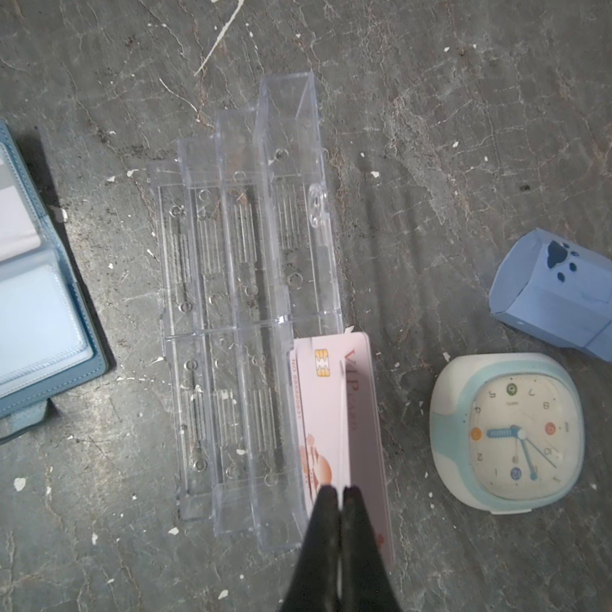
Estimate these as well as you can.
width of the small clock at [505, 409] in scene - 10.0 centimetres
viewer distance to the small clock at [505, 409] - 22.8 centimetres
